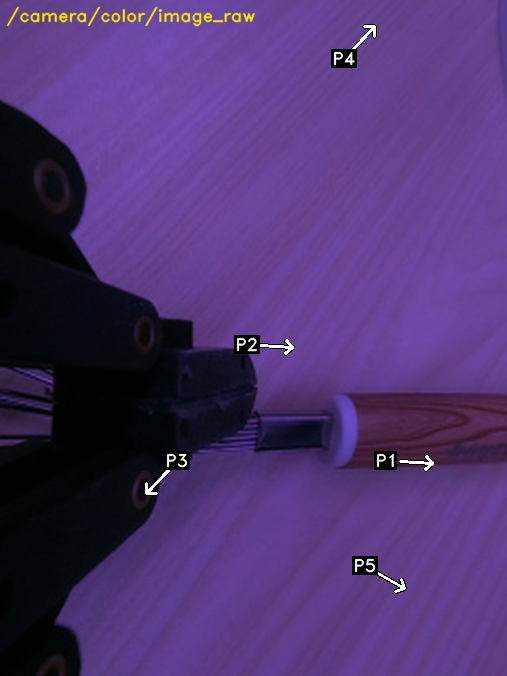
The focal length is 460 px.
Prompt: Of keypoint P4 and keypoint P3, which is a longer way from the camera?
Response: keypoint P4

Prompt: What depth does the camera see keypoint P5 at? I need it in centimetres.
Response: 14.3 cm

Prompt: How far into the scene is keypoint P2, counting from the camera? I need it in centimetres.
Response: 13.9 cm

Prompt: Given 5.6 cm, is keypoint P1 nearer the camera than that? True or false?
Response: false

